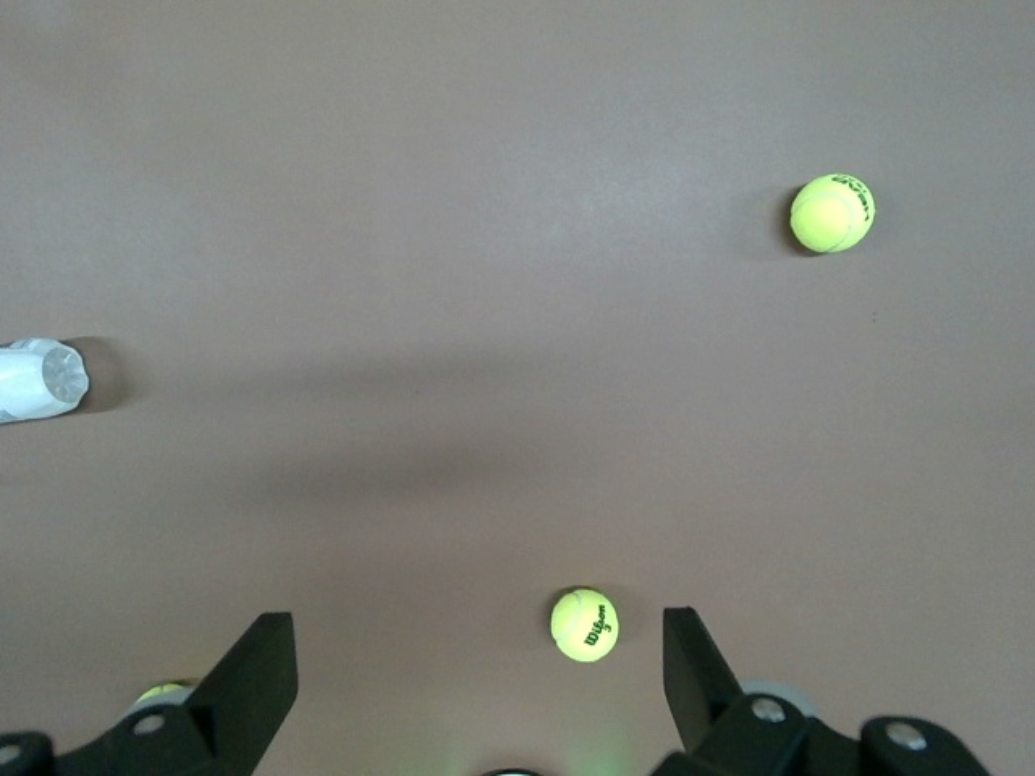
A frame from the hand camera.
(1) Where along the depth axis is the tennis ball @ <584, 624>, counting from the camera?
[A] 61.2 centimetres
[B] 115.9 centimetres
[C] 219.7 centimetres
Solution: [A]
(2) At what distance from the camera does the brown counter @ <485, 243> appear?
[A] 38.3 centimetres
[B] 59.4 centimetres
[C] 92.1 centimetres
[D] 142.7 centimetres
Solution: [B]
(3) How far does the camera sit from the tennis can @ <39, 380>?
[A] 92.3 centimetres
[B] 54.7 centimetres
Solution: [B]
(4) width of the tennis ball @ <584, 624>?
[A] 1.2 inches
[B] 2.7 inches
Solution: [B]
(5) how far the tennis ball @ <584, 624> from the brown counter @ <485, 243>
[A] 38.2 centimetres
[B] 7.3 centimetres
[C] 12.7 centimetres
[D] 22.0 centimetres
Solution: [A]
